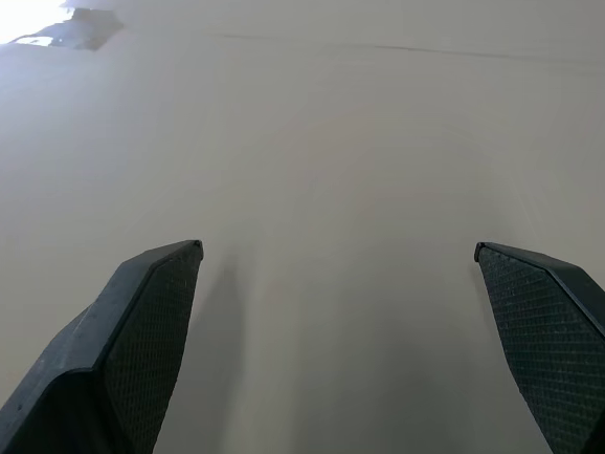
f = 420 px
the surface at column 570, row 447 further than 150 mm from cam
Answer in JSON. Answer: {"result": false}
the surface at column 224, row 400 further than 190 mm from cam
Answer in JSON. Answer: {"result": false}
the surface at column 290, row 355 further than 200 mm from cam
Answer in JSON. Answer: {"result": false}
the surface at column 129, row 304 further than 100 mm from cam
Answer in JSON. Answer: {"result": false}
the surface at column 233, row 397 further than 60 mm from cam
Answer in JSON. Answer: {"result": true}
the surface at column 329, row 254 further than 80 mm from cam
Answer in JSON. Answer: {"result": true}
